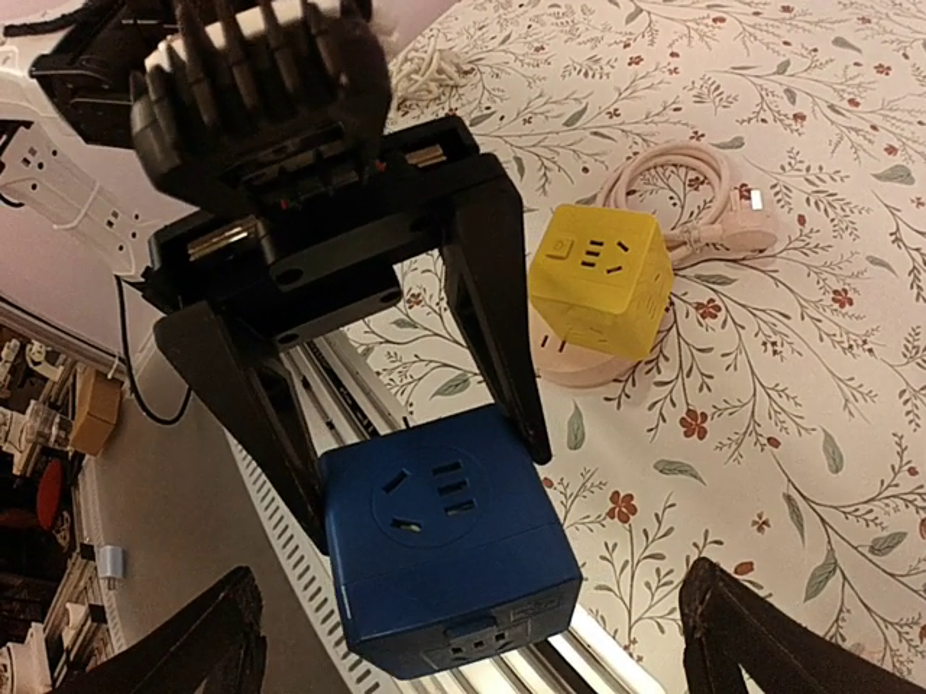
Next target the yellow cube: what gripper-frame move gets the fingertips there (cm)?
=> 6.6 cm right, 2.4 cm up and 16.3 cm forward
